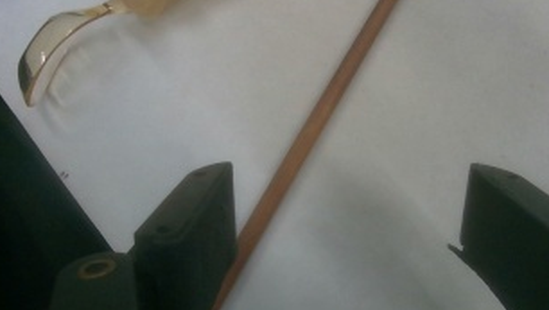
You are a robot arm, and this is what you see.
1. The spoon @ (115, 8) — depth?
I'd say 14.3 cm.
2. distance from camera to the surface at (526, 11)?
13.5 cm or so.
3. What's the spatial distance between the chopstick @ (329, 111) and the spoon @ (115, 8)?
I get 8.3 cm.
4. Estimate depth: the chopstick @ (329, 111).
It's 14.0 cm away.
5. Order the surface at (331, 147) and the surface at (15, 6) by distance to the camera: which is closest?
That's the surface at (331, 147).
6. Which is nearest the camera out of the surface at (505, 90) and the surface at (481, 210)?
That would be the surface at (481, 210).
